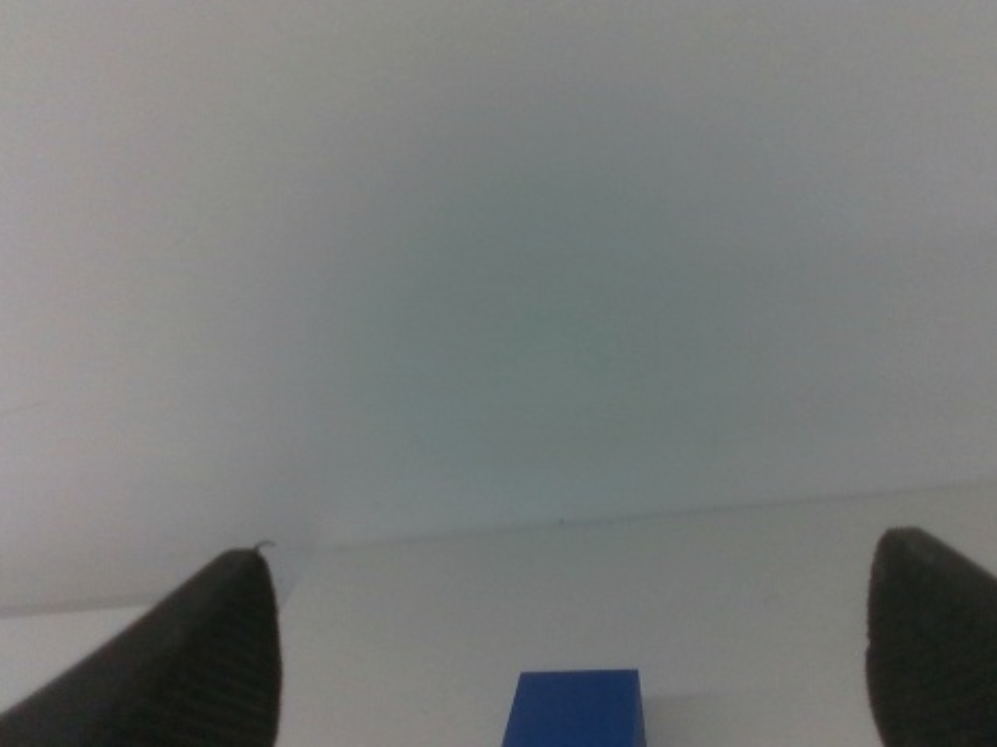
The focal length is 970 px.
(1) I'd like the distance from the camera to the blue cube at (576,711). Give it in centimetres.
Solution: 38.2
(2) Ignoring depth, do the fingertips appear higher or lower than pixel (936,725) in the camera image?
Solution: higher
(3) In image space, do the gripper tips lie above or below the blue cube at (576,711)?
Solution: above
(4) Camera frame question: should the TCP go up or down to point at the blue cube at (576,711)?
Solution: down
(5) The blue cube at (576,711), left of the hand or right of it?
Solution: right
